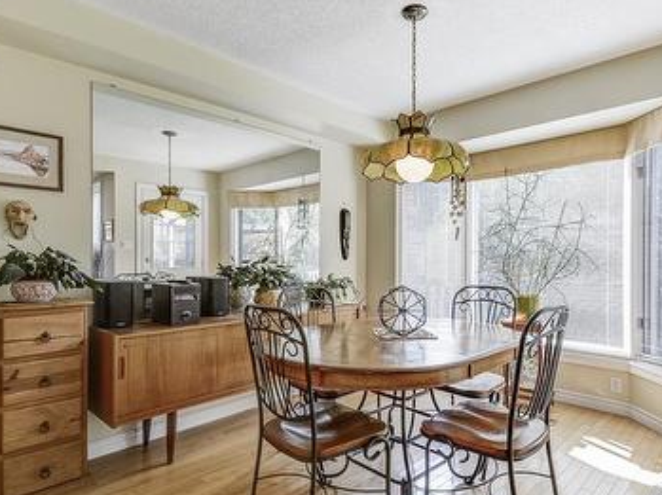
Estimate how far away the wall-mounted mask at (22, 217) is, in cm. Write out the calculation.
Edge pixels: (20, 200), (20, 240)
Actual size ≈ 21.4 cm
Size in the image = 240 - 200 = 40 px
Focal length ≈ 450 px
Distance from the camera = focal length * actual size / size in the image = 450 * 21.4 / 40 = 240.8 cm
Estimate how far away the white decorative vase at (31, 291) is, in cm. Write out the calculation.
Edge pixels: (10, 291), (58, 292)
Actual size ≈ 23.9 cm
Size in the image = sqrt((58 - 10)^2 + (292 - 291)^2) = 48 px
Distance from the camera = focal length * actual size / size in the image = 450 * 23.9 / 48 = 224.1 cm
